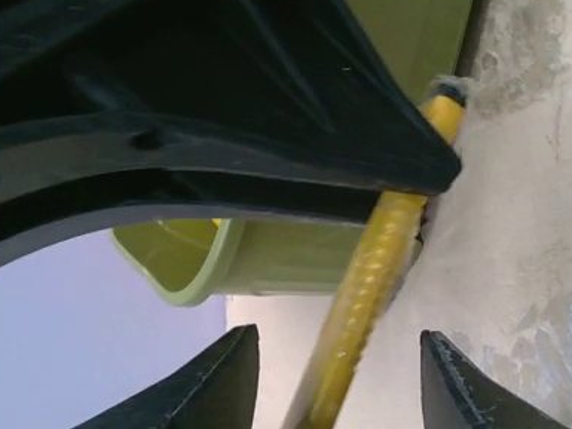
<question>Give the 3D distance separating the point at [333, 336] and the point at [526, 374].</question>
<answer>23.5 centimetres</answer>
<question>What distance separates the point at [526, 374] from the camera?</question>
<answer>32.8 centimetres</answer>
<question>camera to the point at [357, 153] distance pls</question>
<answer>14.5 centimetres</answer>
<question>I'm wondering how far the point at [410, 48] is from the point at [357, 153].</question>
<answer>24.8 centimetres</answer>
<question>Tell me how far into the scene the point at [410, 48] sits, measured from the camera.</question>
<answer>36.7 centimetres</answer>
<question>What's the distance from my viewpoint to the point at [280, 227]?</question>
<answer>34.3 centimetres</answer>
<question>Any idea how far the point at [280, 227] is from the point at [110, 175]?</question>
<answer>19.4 centimetres</answer>
